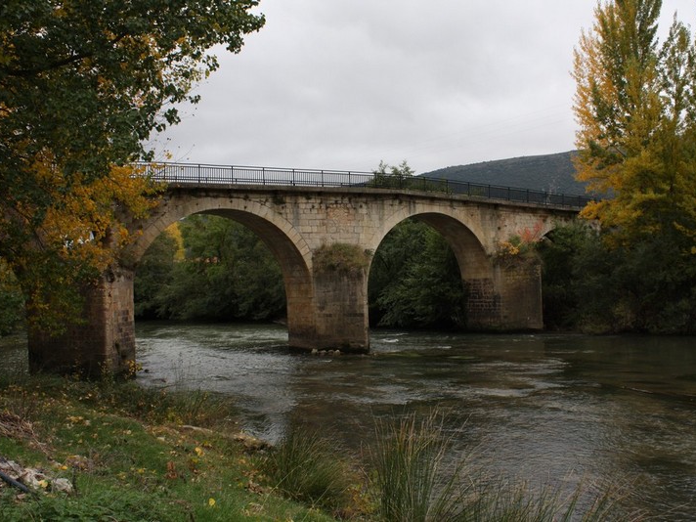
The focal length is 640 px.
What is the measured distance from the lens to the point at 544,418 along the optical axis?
10781mm

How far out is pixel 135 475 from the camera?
519 cm

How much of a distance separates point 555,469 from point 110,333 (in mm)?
12749

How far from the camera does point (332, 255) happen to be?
74.6 feet

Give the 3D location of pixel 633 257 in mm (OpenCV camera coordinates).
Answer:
(11116, -132, 24782)

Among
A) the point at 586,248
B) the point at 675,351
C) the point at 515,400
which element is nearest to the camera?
the point at 515,400

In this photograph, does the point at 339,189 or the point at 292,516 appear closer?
the point at 292,516

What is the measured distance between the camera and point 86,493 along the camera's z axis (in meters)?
3.94

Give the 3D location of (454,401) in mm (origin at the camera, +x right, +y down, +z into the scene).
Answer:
(2072, 2739, 12531)

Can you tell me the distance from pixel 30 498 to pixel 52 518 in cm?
54

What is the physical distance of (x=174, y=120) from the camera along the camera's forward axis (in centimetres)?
839

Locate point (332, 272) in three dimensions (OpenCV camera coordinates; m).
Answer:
(-0.53, 0.40, 22.74)

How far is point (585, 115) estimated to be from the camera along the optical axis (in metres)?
26.8

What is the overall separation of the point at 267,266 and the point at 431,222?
51.8 ft

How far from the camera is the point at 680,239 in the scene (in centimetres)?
2338

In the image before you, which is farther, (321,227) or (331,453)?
(321,227)

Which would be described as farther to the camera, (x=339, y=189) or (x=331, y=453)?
(x=339, y=189)

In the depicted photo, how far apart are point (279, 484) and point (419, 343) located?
19.7 meters

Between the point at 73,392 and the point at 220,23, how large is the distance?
20.4 ft

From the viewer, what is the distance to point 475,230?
2840 centimetres

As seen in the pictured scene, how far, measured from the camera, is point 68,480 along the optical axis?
427cm

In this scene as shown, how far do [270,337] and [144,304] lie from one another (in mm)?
20965

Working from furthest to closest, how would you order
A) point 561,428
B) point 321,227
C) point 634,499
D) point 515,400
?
point 321,227
point 515,400
point 561,428
point 634,499
